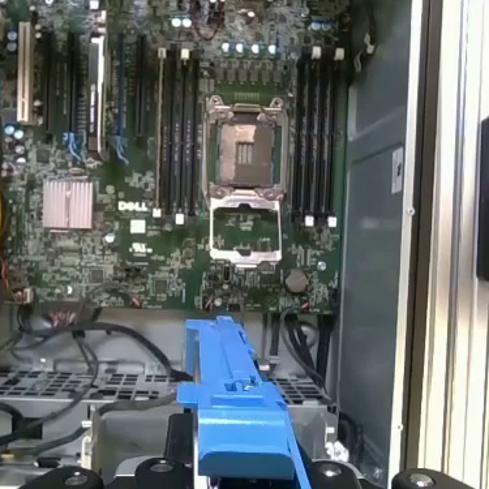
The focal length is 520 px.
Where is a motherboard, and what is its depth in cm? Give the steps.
Pixel: (174, 114)
Endpoints: (2, 141), (344, 145)
Size in the image = √((344 − 2)² + (145 − 141)²) = 342 px
True size ≈ 30.7 cm
Distance = focal length × true size / size in the image = 520 × 30.7 / 342 = 46.7 cm
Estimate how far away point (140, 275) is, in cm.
47.4
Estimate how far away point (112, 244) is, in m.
0.470
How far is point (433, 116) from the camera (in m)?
0.329
